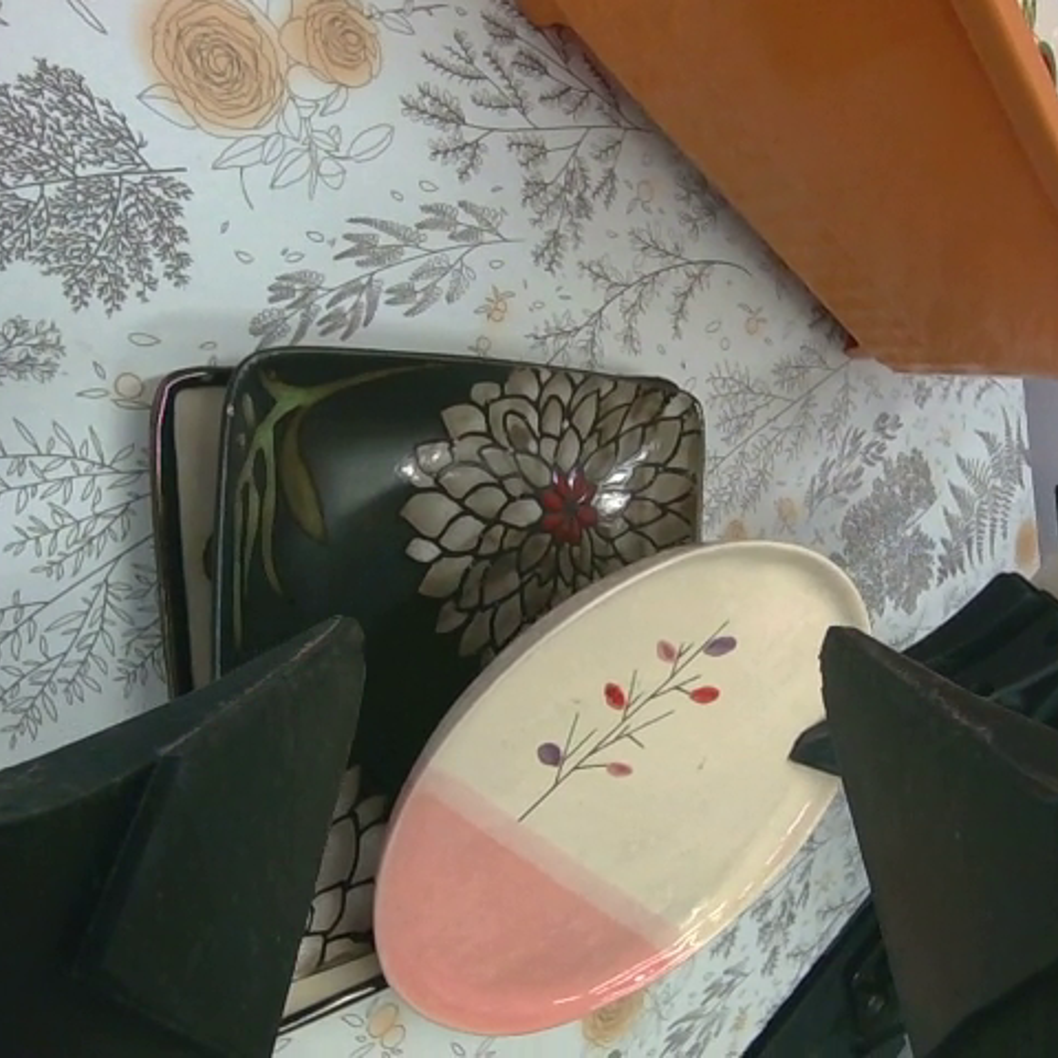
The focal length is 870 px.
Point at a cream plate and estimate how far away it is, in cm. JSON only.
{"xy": [607, 799], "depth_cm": 30.2}
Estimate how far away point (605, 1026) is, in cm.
40.4
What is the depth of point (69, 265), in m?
0.233
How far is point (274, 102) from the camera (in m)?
0.264
